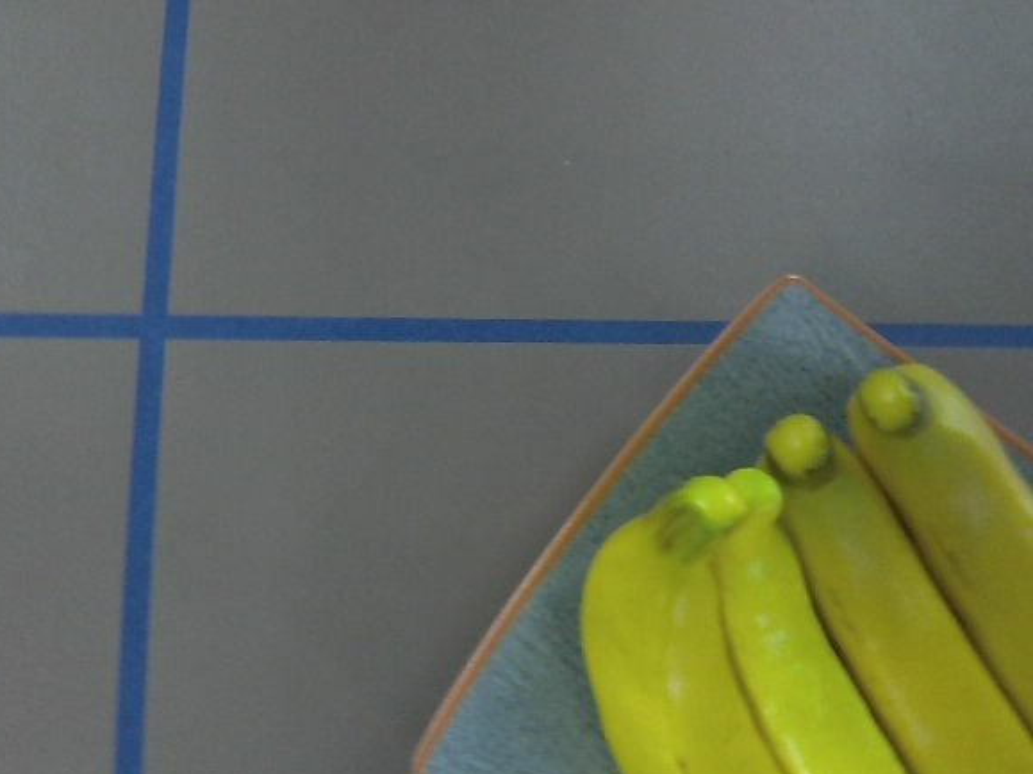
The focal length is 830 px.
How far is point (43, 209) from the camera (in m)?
0.336
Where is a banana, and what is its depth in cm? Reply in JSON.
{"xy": [955, 730], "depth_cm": 23.7}
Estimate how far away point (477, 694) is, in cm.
24.6
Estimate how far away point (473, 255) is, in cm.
34.1
